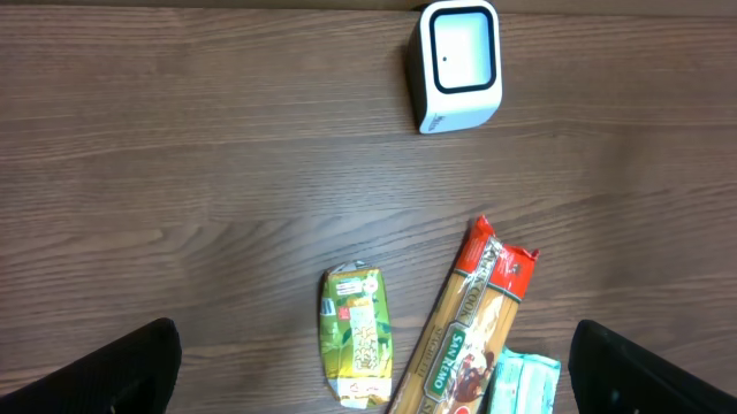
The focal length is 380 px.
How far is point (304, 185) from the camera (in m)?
0.421
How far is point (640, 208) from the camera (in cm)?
49.0
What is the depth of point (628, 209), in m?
0.487
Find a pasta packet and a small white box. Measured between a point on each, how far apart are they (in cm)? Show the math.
Pasta packet: pixel (446, 378), depth: about 37.6 cm
Small white box: pixel (454, 56), depth: about 39.1 cm
Gap across the image: about 33.2 cm
Depth gap = 39.1 - 37.6 = 1.5 cm
Distance = sqrt(gap across the image^2 + depth gap^2) = sqrt(33.2^2 + 1.5^2) = 33.2 cm
